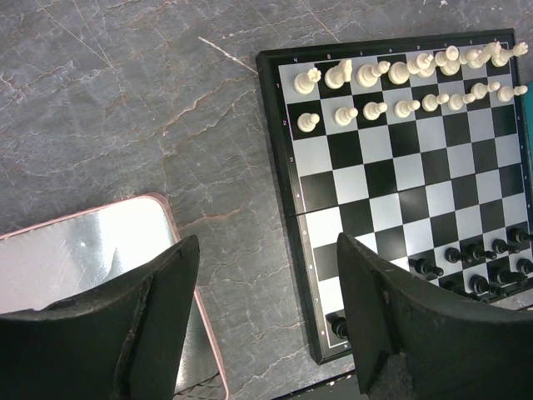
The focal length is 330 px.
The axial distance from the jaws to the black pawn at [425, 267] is 7.2cm.
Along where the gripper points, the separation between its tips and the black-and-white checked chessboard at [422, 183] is 13.5cm.
